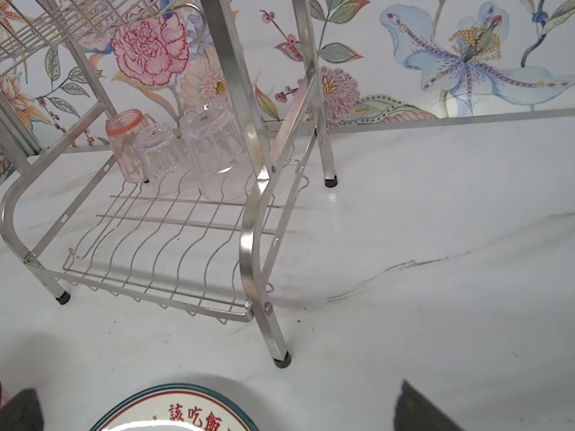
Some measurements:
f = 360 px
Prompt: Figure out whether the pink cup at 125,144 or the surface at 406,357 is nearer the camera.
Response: The surface at 406,357.

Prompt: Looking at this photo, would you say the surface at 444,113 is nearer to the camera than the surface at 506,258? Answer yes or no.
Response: No.

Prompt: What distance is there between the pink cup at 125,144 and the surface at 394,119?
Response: 16 in.

